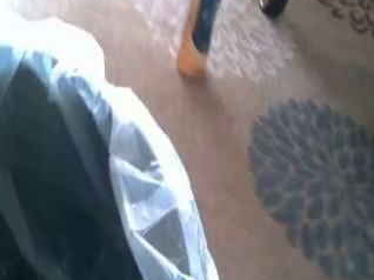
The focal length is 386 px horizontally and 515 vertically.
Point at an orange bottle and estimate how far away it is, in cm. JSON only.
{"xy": [197, 5], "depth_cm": 72.6}
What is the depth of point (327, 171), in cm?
74.5
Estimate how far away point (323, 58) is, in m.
0.972
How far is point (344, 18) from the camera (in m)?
1.127
